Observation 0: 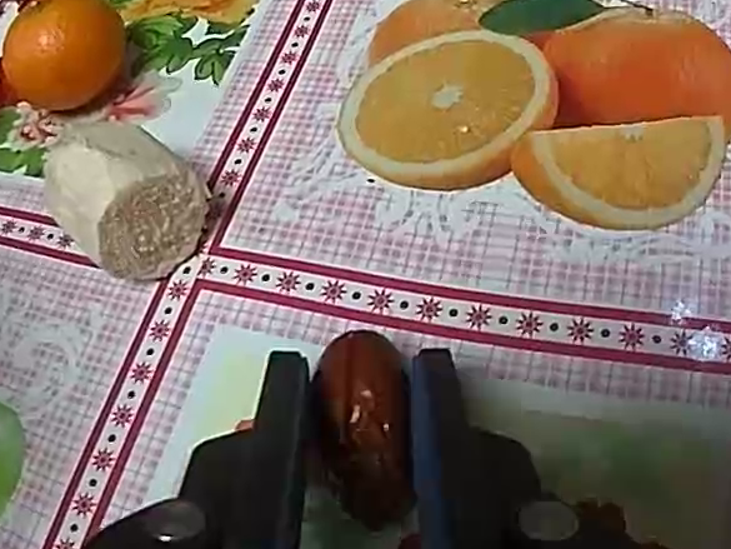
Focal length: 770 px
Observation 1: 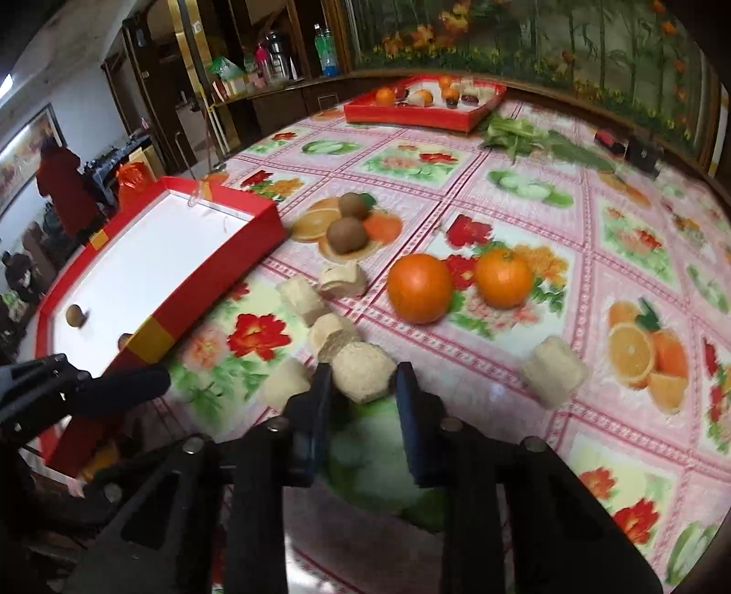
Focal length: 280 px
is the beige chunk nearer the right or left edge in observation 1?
Right
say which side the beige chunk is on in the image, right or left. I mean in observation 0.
Left
